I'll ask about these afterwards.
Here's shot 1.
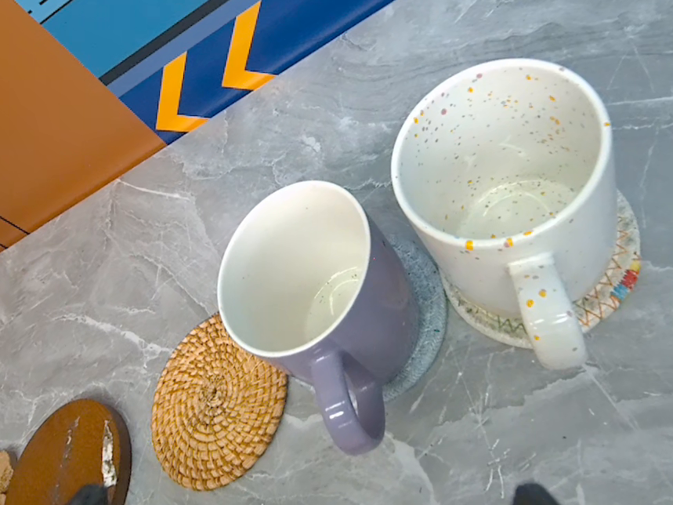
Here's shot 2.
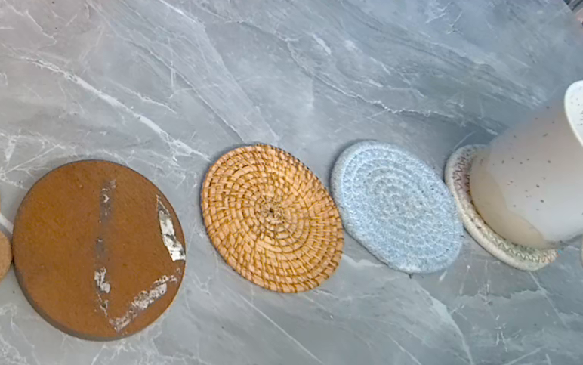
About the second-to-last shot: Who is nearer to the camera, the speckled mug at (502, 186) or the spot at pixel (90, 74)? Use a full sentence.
Comparing how far the speckled mug at (502, 186) and the spot at pixel (90, 74) are from the camera, the nearer is the speckled mug at (502, 186).
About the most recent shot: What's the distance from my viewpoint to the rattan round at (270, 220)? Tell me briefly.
The rattan round at (270, 220) sits 0.376 m from the camera.
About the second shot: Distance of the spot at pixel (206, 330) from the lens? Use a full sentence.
Along the camera's viewing axis, the spot at pixel (206, 330) is 0.320 m out.
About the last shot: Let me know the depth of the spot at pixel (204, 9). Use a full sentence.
The spot at pixel (204, 9) has a depth from the camera of 0.455 m.
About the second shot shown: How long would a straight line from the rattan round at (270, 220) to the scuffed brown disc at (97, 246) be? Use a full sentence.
distance from the rattan round at (270, 220) to the scuffed brown disc at (97, 246) is roughly 0.129 m
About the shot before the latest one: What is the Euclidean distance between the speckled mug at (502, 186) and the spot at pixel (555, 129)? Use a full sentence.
From the speckled mug at (502, 186) to the spot at pixel (555, 129) it is 0.058 m.
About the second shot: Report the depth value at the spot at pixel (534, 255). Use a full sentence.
Looking through the camera, the spot at pixel (534, 255) is about 0.485 m away.
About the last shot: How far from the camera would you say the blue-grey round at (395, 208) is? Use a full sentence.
The camera is separated from the blue-grey round at (395, 208) by 0.437 m.
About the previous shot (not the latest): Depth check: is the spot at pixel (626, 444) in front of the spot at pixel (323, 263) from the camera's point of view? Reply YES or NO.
YES
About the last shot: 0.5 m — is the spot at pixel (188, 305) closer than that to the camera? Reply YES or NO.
YES
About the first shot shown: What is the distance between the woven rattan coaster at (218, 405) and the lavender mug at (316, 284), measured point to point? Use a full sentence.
The direct distance between the woven rattan coaster at (218, 405) and the lavender mug at (316, 284) works out to 0.100 m.
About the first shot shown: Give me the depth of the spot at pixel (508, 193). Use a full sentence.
Looking through the camera, the spot at pixel (508, 193) is about 0.307 m away.
